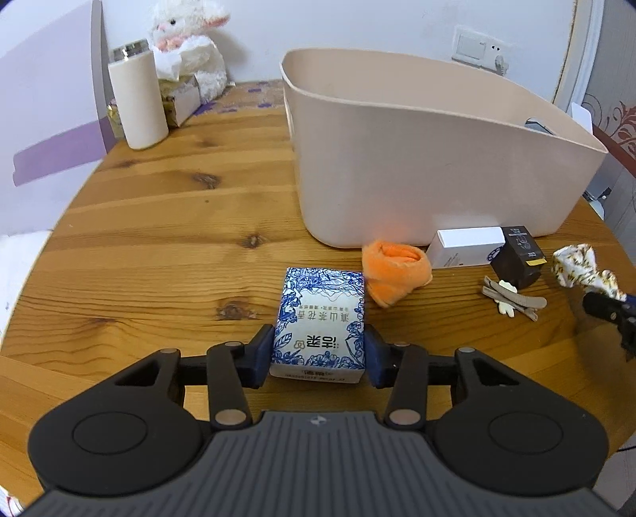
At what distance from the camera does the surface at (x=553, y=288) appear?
Roughly 8.2 inches
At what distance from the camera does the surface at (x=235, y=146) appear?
Roughly 13.3 inches
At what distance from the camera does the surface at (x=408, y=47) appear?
Roughly 20.5 inches
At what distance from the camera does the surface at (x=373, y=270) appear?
Roughly 6.7 inches
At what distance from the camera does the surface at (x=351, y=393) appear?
Roughly 6.1 inches
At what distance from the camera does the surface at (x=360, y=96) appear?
Roughly 12.0 inches
